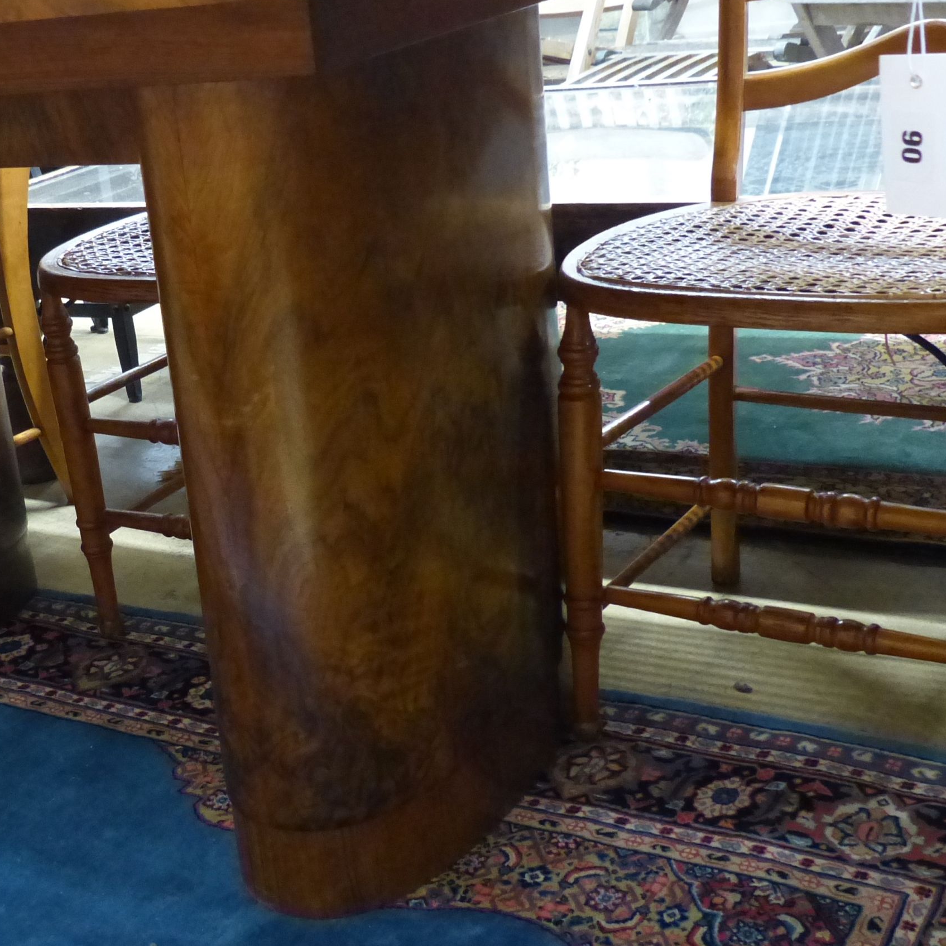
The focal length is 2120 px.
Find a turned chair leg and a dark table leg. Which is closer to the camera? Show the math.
Turned chair leg: pixel (581, 514), depth ~ 193.1 cm
Dark table leg: pixel (368, 452), depth ~ 171.5 cm
Compare the depths: 171.5 < 193.1
Closer: dark table leg
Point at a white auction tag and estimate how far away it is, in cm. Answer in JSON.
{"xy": [919, 134], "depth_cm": 175.0}
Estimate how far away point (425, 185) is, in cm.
171.3
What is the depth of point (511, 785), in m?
1.93
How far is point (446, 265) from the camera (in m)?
1.75
